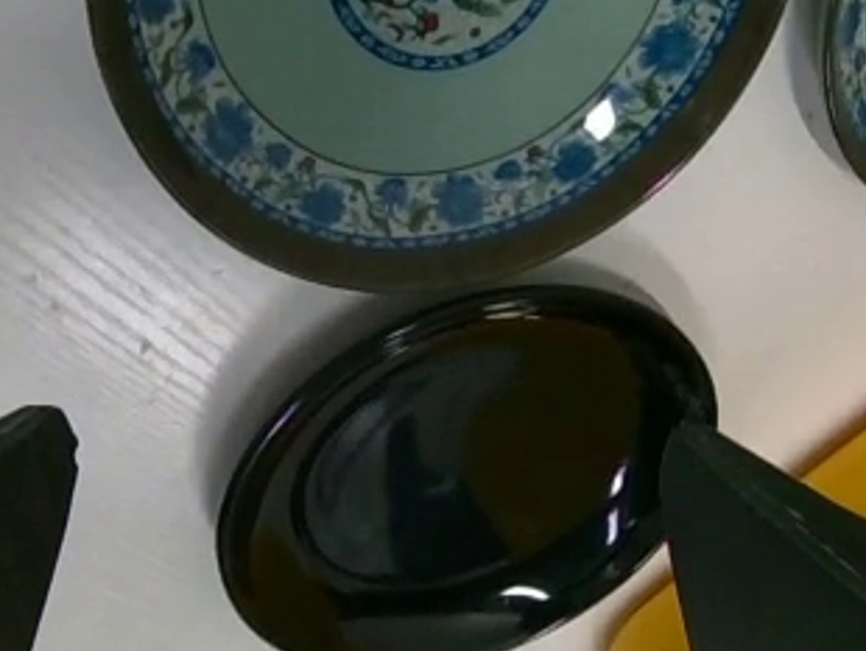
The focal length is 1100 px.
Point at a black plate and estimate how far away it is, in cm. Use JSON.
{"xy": [451, 487], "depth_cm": 31.9}
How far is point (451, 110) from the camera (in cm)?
25.1
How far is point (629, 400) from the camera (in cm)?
31.5
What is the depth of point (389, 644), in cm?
34.3
